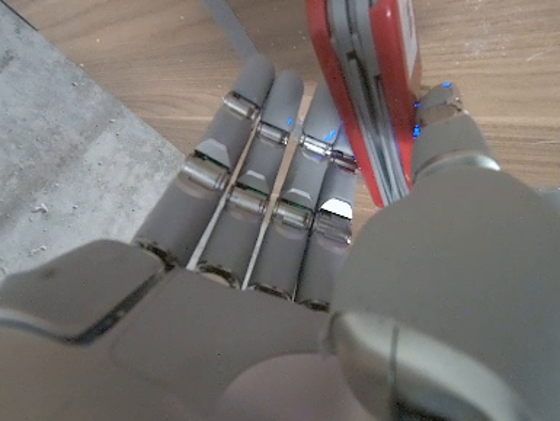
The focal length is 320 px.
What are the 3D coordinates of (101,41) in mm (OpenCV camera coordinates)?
(-151, -132, 285)

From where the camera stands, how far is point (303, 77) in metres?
0.226

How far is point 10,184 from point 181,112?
6.57 inches

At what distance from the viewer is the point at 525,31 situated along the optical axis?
146mm

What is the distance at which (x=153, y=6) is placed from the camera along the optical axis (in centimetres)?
22.6

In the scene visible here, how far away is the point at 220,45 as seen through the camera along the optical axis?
0.233 meters

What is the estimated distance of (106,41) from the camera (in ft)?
0.926

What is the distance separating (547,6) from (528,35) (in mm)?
14

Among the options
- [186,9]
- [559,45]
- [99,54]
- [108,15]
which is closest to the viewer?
[559,45]

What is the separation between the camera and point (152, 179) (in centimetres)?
43.2

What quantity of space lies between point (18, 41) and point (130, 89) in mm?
96

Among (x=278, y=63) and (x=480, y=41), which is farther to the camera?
(x=278, y=63)

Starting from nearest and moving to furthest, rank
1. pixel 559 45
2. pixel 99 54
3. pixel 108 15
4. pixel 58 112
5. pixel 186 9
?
pixel 559 45 < pixel 186 9 < pixel 108 15 < pixel 99 54 < pixel 58 112

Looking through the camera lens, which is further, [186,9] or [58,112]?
[58,112]

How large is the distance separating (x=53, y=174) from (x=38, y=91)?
0.243ft

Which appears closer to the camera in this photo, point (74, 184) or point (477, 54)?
point (477, 54)

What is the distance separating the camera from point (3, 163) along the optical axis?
31.1 centimetres

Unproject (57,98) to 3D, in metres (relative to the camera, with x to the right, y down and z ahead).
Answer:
(-0.222, -0.104, 0.339)

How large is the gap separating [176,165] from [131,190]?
71 millimetres

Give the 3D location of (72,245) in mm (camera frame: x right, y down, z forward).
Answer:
(-225, 35, 365)

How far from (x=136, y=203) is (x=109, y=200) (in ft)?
0.105

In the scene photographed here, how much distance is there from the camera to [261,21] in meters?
0.200

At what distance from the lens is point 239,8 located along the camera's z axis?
0.198 meters
